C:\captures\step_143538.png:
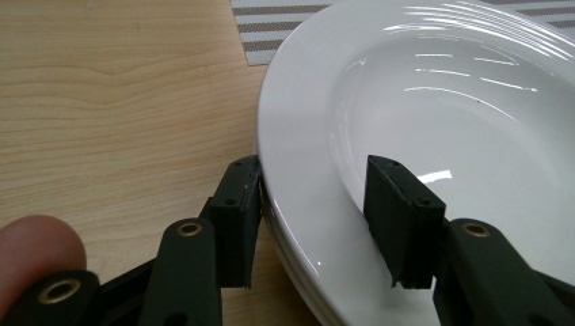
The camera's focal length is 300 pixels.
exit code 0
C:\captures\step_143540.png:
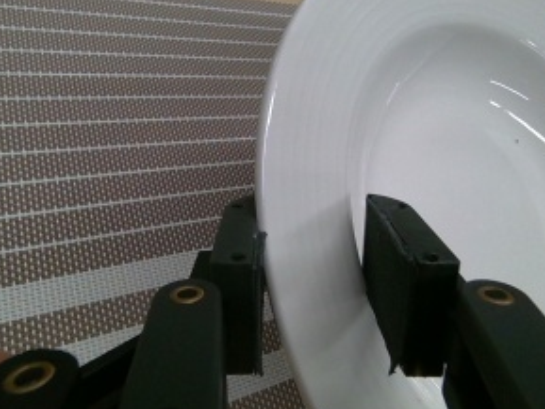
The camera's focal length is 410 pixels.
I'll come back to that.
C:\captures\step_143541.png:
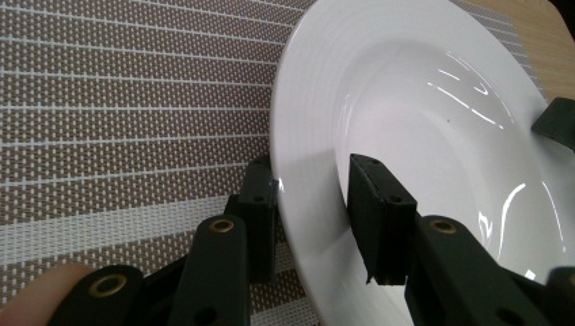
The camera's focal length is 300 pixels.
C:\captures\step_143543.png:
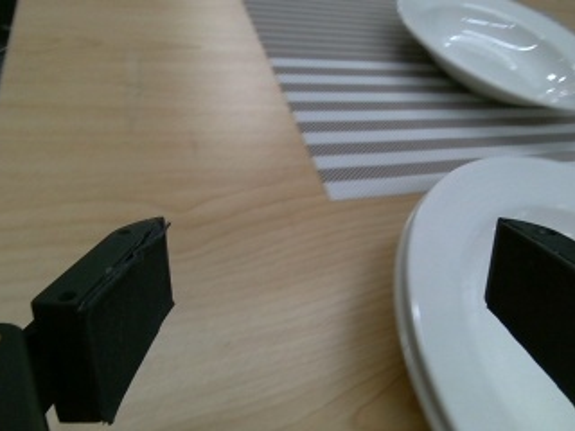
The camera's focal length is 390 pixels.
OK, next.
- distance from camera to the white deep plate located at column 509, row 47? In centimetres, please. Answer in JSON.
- {"result_cm": 40.2}
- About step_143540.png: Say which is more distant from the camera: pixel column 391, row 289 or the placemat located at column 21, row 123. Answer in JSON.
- {"result": "placemat located at column 21, row 123"}
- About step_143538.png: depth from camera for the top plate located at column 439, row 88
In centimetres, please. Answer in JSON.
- {"result_cm": 17.0}
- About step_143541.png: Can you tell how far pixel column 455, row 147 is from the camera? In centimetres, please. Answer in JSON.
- {"result_cm": 18.2}
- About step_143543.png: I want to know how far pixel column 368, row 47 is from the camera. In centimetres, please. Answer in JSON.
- {"result_cm": 36.0}
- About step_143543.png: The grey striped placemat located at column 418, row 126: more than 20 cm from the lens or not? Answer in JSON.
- {"result": true}
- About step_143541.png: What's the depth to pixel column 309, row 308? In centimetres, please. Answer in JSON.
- {"result_cm": 12.0}
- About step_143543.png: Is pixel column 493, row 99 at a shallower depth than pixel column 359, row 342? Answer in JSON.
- {"result": false}
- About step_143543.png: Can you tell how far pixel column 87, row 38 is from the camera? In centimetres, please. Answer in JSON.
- {"result_cm": 27.9}
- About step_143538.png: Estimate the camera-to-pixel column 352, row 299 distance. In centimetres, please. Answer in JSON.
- {"result_cm": 7.2}
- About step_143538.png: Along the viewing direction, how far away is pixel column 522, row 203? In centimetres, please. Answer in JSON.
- {"result_cm": 14.0}
